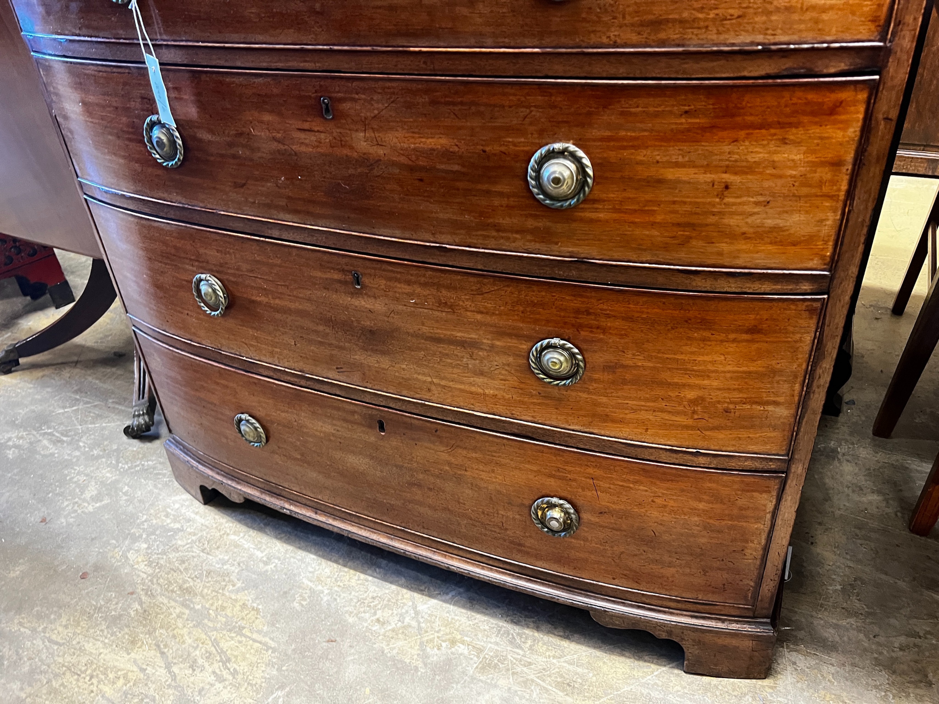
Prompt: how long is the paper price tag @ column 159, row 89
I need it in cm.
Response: 8.6

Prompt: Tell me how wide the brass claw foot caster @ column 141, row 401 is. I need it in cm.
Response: 4.4

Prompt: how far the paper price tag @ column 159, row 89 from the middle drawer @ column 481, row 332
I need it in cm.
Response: 47.6

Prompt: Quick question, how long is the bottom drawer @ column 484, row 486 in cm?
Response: 81.8

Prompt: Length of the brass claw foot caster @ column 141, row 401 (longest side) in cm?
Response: 16.4

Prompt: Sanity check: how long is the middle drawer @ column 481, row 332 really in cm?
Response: 81.2

